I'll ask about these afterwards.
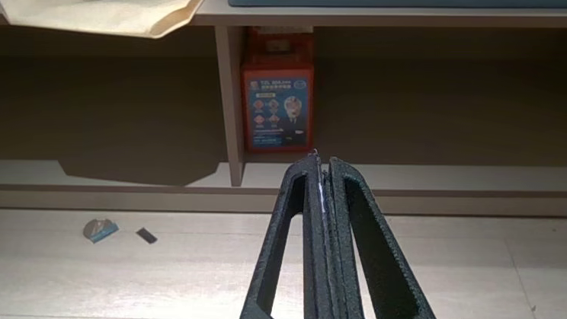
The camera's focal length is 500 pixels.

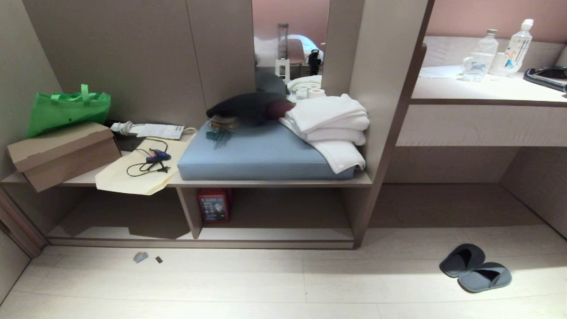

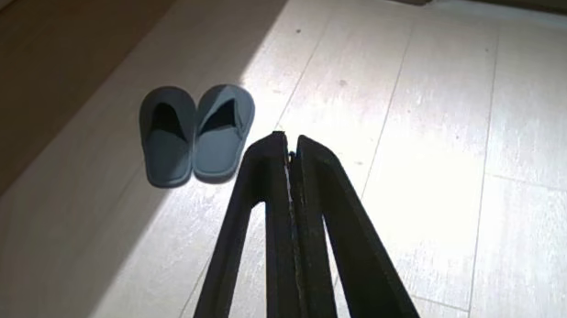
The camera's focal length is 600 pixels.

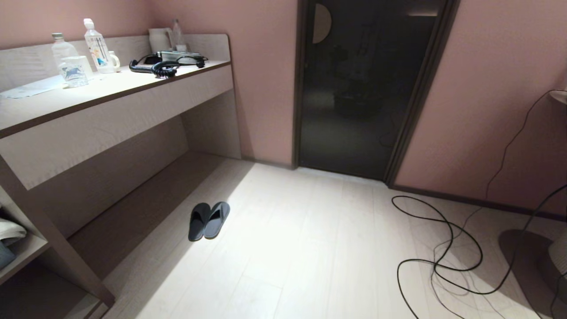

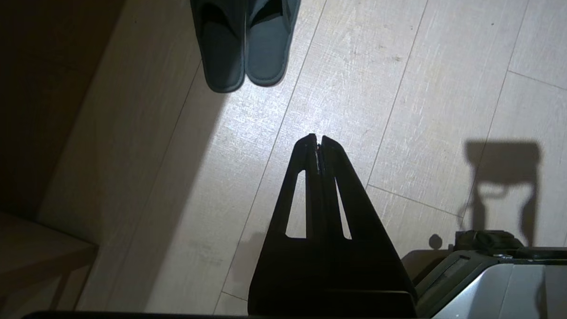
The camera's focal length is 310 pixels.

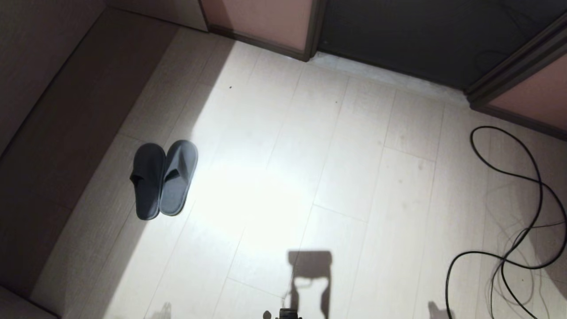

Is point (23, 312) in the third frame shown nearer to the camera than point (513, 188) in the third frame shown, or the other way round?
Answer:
Looks like point (23, 312) in the third frame shown.
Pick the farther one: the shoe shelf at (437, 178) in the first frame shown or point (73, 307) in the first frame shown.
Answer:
My answer is the shoe shelf at (437, 178) in the first frame shown.
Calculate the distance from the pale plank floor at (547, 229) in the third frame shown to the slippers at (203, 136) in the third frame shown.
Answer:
Straight line: 61.8 centimeters.
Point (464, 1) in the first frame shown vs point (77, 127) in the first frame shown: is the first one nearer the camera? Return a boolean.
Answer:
true
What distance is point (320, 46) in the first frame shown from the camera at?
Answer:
Approximately 127.1 centimeters.
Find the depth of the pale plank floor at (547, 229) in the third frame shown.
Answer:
Around 101.9 centimeters.
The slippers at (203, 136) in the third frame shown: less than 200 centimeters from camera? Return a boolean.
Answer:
true
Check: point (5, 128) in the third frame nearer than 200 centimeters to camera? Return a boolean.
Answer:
true
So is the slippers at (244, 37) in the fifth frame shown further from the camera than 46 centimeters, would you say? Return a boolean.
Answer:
true
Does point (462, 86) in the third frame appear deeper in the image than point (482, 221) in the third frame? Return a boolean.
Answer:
true
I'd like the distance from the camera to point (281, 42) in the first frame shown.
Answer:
I'd say 97.5 centimeters.
